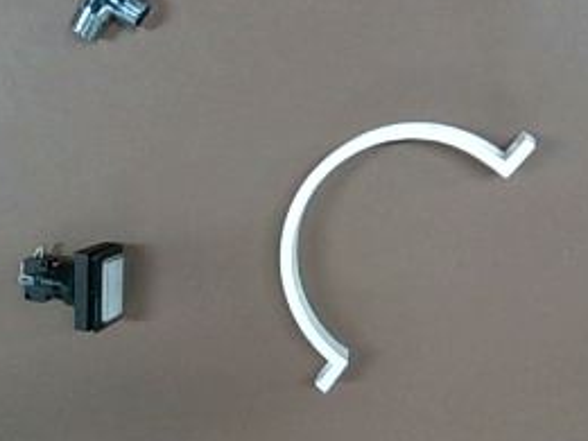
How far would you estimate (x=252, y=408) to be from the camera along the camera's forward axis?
1.867 ft

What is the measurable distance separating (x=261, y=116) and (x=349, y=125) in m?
0.05

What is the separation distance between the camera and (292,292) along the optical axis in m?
0.53

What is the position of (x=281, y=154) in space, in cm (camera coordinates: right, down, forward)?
(-0.7, -4.0, 53.7)

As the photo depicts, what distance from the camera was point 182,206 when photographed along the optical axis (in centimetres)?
55.0

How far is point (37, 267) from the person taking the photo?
21.80 inches

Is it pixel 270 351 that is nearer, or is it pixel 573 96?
pixel 573 96

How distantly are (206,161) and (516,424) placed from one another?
255 mm

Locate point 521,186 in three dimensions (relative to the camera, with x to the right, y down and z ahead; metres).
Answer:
(0.137, -0.021, 0.522)

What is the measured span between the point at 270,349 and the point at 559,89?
24.0 centimetres

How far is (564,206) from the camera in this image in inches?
20.52

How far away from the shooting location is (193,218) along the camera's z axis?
55.1 centimetres

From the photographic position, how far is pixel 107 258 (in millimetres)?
539

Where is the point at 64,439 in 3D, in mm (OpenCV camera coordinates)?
(-151, 145, 589)

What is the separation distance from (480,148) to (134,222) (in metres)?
0.22

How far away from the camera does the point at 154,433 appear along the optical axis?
0.58m

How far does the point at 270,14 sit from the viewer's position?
522mm

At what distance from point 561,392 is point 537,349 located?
0.03m

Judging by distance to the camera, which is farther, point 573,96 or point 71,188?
point 71,188

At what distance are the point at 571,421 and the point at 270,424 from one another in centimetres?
19.1
